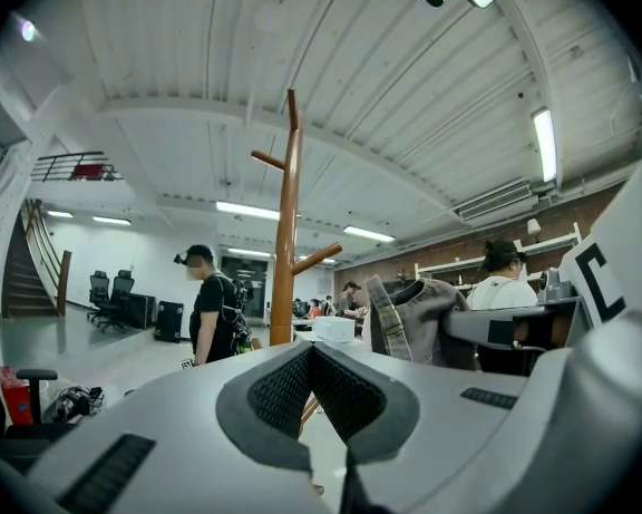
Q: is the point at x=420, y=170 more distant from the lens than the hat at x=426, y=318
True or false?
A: true
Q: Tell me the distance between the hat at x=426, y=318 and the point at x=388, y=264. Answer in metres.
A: ~4.73 m
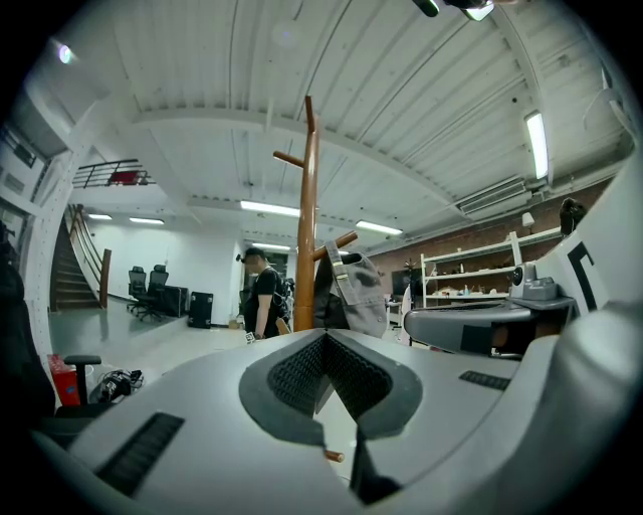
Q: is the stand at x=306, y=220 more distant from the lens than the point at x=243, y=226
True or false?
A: false
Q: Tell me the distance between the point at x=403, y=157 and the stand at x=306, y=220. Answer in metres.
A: ~2.18 m
